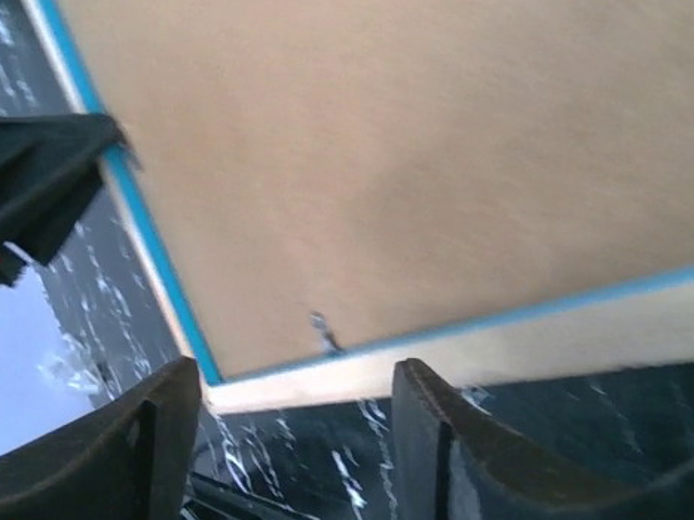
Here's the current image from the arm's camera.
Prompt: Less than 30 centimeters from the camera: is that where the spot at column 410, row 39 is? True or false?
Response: true

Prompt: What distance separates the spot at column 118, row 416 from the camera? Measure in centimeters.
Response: Roughly 10.3 centimeters from the viewpoint.

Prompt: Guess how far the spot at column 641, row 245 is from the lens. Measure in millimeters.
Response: Roughly 127 millimeters from the viewpoint.

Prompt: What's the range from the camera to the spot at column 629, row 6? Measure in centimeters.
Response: The depth is 11.6 centimeters.

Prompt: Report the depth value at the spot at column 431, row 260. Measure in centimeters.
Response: About 17.5 centimeters from the camera.

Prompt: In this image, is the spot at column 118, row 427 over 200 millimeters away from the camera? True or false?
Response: false

